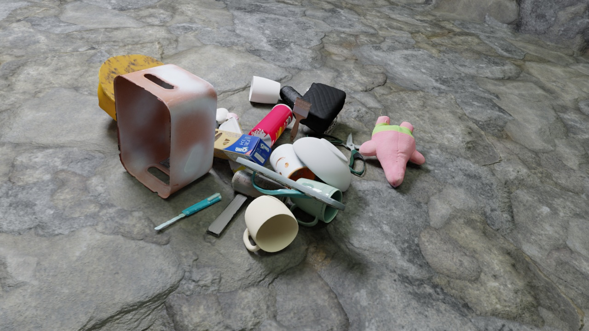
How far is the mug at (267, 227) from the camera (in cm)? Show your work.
Endpoints: (271, 196), (271, 252)
Physical span ≈ 12.0 cm
Span in pixels = 252 − 196 = 56 px
Focal length ≈ 420 px
Depth = focal length × physical span ÷ span in pixels = 420 × 12.0 ÷ 56 = 90.0 cm
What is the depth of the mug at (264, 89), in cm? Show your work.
Endpoints: (249, 89), (280, 89)
Physical span ≈ 10.0 cm
Span in pixels = 280 − 249 = 31 px
Depth = focal length × physical span ÷ span in pixels = 420 × 10.0 ÷ 31 = 135.5 cm
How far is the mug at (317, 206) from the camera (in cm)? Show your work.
Endpoints: (289, 198), (342, 198)
Physical span ≈ 12.2 cm
Span in pixels = 342 − 289 = 53 px
Depth = focal length × physical span ÷ span in pixels = 420 × 12.2 ÷ 53 = 96.7 cm
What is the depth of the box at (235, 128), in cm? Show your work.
Endpoints: (228, 113), (244, 169)
Physical span ≈ 15.5 cm
Span in pixels = √((244 − 228)² + (169 − 113)²) = 58 px
Depth = focal length × physical span ÷ span in pixels = 420 × 15.5 ÷ 58 = 112.2 cm
